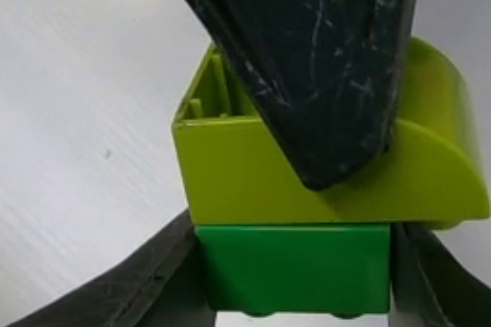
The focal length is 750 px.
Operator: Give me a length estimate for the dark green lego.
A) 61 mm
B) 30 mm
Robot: B
